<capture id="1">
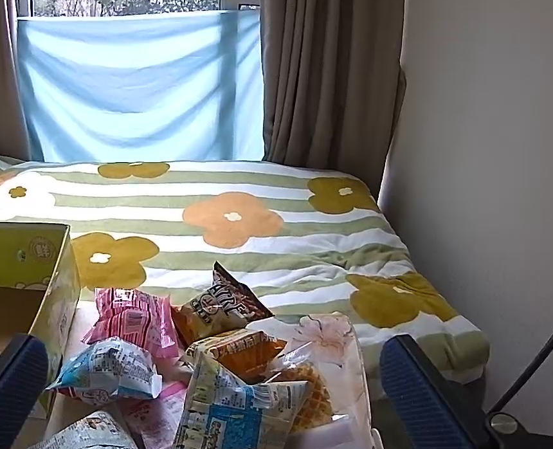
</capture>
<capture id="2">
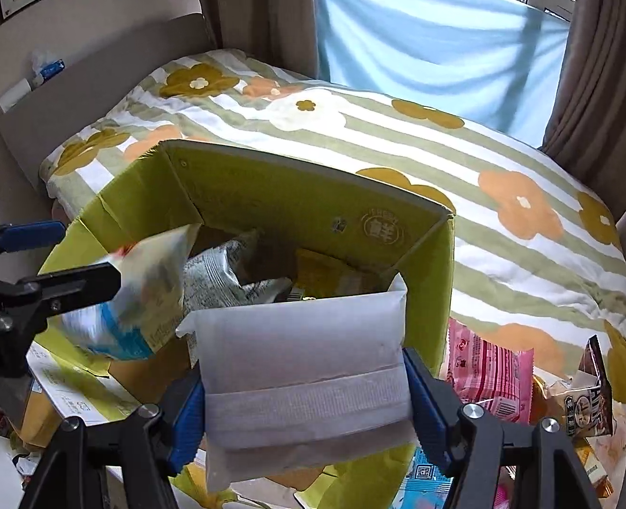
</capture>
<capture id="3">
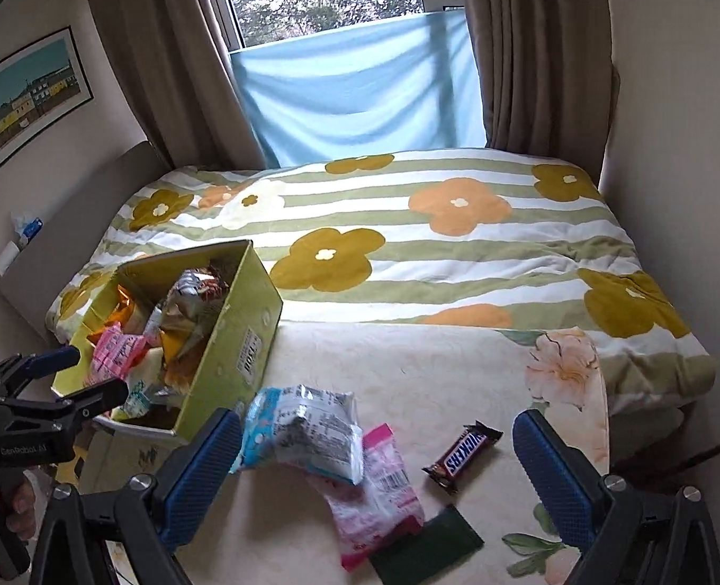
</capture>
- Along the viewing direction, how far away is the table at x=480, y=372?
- 34.2 centimetres
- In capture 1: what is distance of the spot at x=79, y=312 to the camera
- 54.1 centimetres
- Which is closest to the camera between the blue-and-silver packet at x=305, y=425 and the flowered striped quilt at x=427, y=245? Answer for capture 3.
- The blue-and-silver packet
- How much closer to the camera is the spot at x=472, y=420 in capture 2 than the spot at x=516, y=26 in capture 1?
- 67.8 centimetres
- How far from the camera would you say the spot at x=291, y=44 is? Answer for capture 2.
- 113.5 centimetres
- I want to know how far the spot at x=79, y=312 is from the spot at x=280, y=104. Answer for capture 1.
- 116.6 centimetres
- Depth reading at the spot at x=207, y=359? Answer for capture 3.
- 27.7 centimetres
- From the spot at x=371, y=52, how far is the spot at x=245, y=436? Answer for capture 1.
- 142.3 centimetres
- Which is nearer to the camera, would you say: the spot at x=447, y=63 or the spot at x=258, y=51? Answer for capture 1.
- The spot at x=447, y=63
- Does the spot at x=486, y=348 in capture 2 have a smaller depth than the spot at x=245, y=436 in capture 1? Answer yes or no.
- Yes
